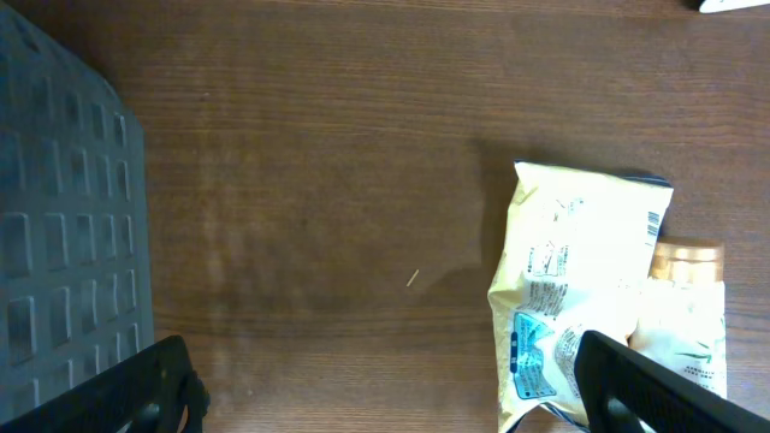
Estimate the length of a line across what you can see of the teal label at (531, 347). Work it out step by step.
Physical size ≈ 5.4 cm
Opposite edges: (530, 317), (533, 398)
Size in the image = sqrt((533 - 530)^2 + (398 - 317)^2) = 81 px
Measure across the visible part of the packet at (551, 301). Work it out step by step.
Physical size ≈ 11.6 cm
Opposite edges: (489, 288), (636, 319)
Size in the image = sqrt((636 - 489)^2 + (319 - 288)^2) = 150 px
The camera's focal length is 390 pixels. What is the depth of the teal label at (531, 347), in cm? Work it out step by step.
Depth = focal length * physical size / size in the image = 390 * 5.4 / 81 = 26.0 cm
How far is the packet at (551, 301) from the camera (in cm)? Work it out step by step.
Depth = focal length * physical size / size in the image = 390 * 11.6 / 150 = 30.2 cm
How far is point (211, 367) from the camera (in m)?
0.313
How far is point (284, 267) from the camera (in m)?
0.316
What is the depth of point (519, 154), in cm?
32.2
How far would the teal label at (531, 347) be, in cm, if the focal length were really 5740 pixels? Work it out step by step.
Depth = focal length * physical size / size in the image = 5740 * 5.4 / 81 = 382.7 cm
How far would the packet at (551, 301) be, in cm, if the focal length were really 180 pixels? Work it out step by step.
Depth = focal length * physical size / size in the image = 180 * 11.6 / 150 = 13.9 cm
